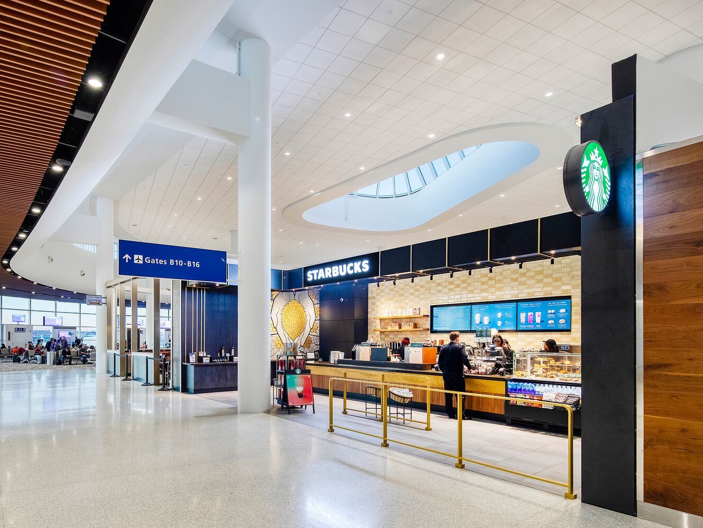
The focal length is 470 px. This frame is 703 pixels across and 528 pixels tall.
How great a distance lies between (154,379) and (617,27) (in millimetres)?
12679

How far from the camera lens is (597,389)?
3.97 metres

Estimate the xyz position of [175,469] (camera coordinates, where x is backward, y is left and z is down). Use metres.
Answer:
(-4.71, 1.77, 2.06)

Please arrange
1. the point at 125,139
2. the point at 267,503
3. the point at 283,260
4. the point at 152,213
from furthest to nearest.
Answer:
the point at 283,260, the point at 152,213, the point at 125,139, the point at 267,503

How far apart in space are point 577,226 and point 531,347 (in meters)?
7.42

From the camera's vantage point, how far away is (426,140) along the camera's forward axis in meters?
10.6

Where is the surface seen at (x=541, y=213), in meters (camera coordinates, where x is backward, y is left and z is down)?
(-15.31, -6.12, -1.62)

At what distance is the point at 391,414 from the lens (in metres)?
8.36

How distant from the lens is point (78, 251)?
22013 millimetres

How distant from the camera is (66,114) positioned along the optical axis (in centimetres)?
511

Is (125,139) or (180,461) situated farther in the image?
(125,139)

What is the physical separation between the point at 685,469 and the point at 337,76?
23.5 feet

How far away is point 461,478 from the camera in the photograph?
178 inches

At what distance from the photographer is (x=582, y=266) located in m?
4.28

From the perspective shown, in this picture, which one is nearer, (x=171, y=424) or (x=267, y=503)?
(x=267, y=503)

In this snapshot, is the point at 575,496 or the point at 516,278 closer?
the point at 575,496

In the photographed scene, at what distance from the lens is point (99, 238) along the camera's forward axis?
16348 mm

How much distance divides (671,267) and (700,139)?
38.7 inches

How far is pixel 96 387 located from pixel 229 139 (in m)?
8.31

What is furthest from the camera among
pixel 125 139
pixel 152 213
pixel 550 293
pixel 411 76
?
pixel 152 213

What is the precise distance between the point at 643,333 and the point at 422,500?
2.21 meters

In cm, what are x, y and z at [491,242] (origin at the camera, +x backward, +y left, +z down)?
(-853, -251, -39)

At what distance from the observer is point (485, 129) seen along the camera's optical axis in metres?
9.89
